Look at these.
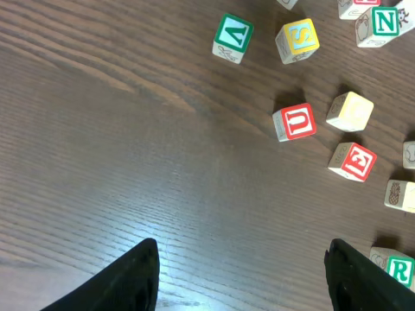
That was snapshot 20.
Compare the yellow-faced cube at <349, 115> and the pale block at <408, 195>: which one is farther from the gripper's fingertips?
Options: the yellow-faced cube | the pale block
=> the pale block
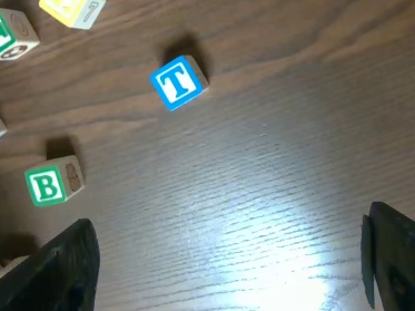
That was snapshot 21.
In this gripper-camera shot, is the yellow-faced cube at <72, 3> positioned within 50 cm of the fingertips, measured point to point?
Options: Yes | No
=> Yes
